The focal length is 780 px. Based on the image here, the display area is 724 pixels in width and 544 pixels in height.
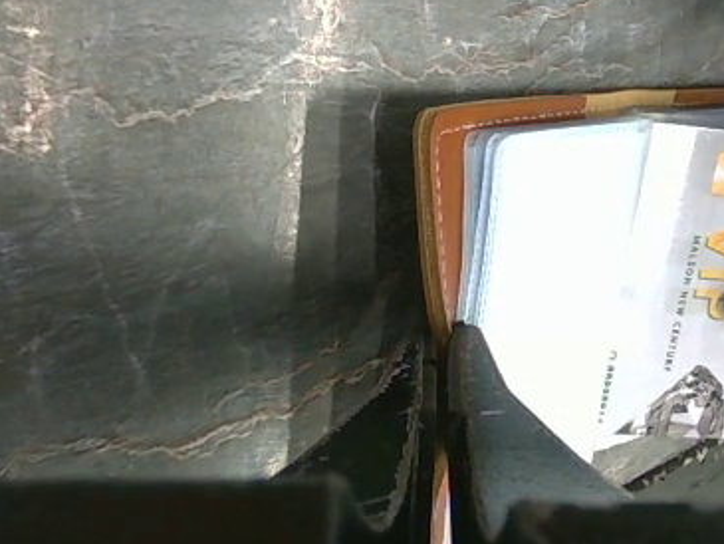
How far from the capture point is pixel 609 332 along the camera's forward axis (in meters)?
0.184

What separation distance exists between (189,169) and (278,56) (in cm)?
2.2

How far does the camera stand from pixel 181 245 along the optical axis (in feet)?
0.401

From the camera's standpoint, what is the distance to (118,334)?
12.1 cm

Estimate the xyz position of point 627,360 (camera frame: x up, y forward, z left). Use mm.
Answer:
(-22, 191, -67)

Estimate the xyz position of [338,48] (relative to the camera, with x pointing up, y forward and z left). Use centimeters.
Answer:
(3.7, 12.9, 0.4)

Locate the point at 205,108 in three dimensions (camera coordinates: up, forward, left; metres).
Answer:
(0.024, 0.118, 0.023)

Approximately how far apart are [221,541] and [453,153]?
0.367ft

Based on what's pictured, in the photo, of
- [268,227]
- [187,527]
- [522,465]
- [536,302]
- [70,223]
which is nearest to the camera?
[187,527]

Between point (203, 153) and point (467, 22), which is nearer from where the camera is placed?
point (203, 153)

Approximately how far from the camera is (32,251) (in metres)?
0.109

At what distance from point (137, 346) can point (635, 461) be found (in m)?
0.190

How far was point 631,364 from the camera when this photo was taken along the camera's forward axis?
7.59 inches

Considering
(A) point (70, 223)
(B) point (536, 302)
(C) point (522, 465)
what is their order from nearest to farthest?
(C) point (522, 465)
(A) point (70, 223)
(B) point (536, 302)

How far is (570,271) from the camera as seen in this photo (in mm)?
166

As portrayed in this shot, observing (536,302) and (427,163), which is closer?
(427,163)

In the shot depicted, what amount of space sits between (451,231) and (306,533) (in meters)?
0.109

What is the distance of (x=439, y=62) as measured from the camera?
14.4 cm

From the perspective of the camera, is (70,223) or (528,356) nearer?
(70,223)

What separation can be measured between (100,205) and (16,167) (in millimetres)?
12

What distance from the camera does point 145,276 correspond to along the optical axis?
12.0 centimetres

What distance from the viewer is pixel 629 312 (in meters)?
0.187
